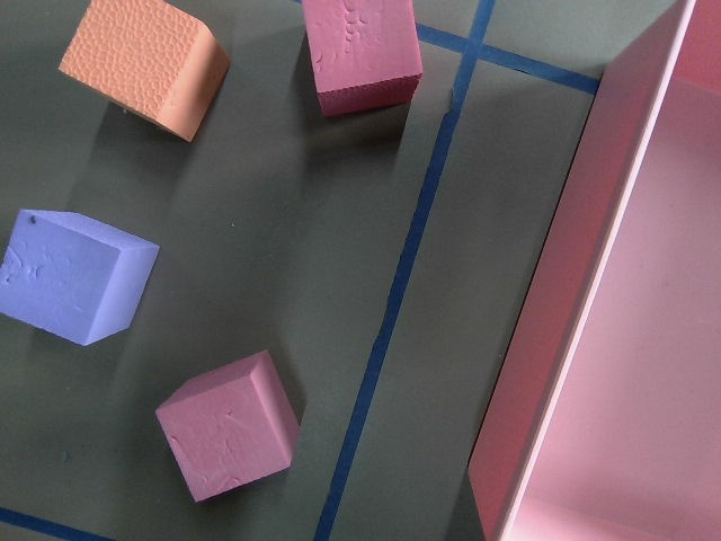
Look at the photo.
> At what distance from the camera does the surface at (341, 251) appear? (in millimeters) Digits only.
350
> At what distance from the camera does the surface at (646, 287) appear? (in millimeters) Digits only.
353
> At what distance from the camera does the surface at (604, 145) appear? (in millimeters) Digits only.
297
> At what distance from the camera does the surface at (559, 309) appear? (in millimeters) Digits only.
284
> At what distance from the camera does the surface at (35, 139) appear? (in millimeters) Digits only.
343
> At what distance from the camera does the surface at (388, 130) appear? (in millimeters) Digits only.
346
